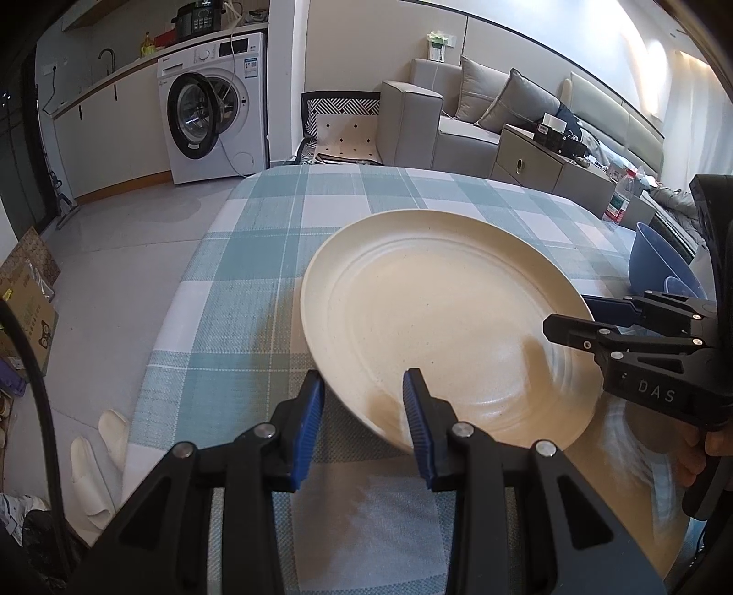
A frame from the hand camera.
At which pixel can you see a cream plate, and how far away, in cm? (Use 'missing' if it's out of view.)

[448, 329], 17.4 cm

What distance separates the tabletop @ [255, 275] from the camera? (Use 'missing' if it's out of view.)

Close to 22.4 cm.

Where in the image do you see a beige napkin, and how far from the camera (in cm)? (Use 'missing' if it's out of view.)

missing

